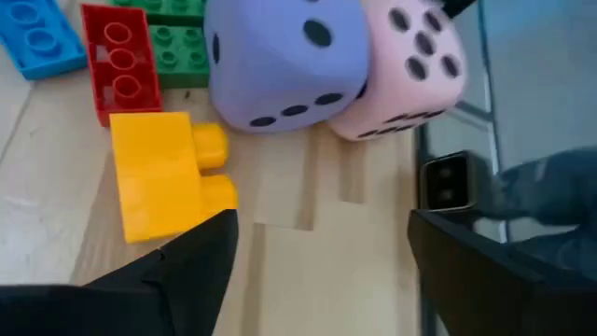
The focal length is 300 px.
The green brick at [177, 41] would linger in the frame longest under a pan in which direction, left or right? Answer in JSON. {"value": "left"}
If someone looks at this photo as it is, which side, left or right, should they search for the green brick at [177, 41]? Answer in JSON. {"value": "left"}
